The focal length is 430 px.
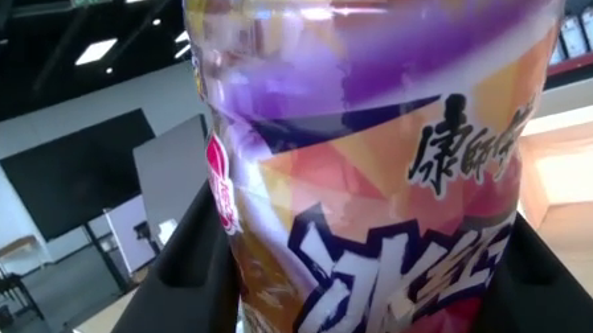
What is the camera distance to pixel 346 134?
6.3 centimetres

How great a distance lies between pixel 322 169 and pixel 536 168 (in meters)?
0.681

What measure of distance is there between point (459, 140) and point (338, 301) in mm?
34

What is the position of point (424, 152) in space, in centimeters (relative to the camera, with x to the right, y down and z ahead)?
(1.9, -0.2, 6.3)

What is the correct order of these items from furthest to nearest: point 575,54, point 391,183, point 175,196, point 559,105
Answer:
point 575,54 → point 175,196 → point 559,105 → point 391,183

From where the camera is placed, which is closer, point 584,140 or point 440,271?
point 440,271

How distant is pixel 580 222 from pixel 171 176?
0.944 m

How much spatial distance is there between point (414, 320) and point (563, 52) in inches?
83.13

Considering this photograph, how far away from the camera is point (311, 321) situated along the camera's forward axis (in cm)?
7.9

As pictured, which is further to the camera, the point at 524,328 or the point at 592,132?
the point at 592,132

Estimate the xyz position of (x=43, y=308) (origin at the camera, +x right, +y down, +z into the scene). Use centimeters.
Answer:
(-271.3, 153.1, 474.8)

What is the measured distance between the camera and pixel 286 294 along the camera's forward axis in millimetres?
79

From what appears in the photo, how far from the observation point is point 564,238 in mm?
570

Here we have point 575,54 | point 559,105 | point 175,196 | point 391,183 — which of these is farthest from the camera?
point 575,54

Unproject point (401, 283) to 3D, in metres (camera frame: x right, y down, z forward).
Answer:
(0.018, 0.020, 0.072)

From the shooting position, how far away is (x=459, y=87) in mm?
61

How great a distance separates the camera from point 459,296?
0.256 feet

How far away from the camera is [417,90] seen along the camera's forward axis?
6.0 centimetres

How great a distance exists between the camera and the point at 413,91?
6.0cm

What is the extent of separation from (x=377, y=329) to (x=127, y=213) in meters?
1.634

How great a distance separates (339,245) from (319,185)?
0.011 metres

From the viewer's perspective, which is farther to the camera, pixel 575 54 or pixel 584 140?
pixel 575 54

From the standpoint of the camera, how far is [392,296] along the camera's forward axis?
7.3cm
